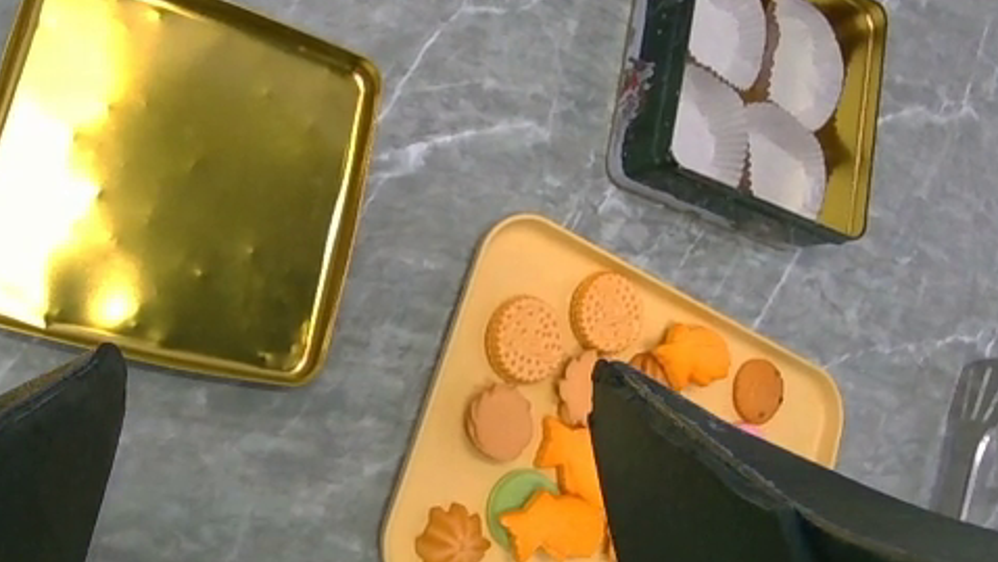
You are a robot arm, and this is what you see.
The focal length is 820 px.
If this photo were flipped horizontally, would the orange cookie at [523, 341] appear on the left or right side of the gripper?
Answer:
Left
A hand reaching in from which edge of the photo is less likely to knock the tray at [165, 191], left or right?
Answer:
Right
